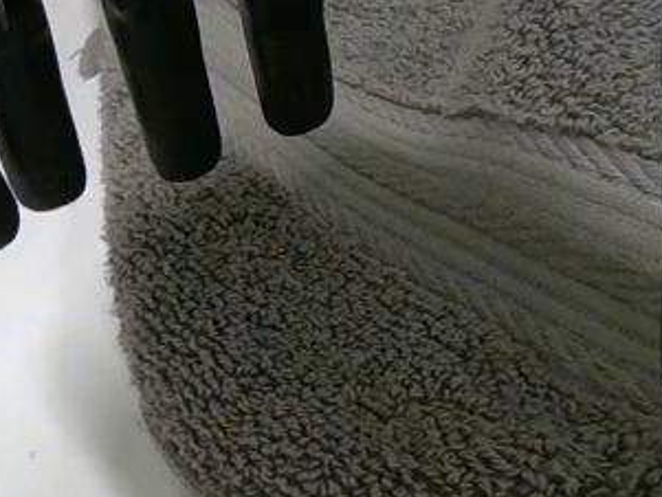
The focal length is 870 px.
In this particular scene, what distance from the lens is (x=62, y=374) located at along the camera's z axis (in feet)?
0.71

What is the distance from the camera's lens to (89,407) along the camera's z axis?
0.652 ft

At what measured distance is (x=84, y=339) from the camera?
220 millimetres

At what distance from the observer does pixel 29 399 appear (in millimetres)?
217
